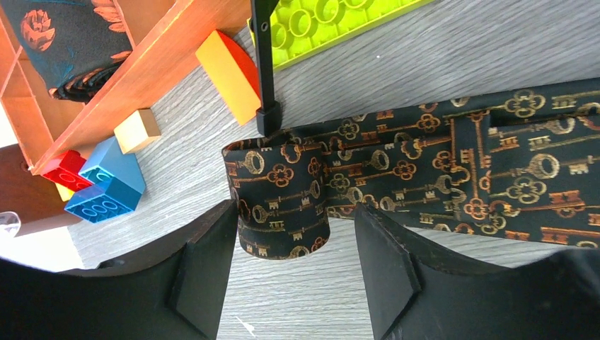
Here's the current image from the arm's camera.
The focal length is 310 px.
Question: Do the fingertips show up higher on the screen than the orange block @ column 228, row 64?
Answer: no

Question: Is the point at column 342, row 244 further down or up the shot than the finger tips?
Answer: down

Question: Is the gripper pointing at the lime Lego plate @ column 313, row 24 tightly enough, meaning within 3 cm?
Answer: no

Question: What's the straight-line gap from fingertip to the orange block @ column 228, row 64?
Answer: roughly 9.8 cm

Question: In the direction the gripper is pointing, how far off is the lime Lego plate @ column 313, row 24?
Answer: roughly 7.6 cm

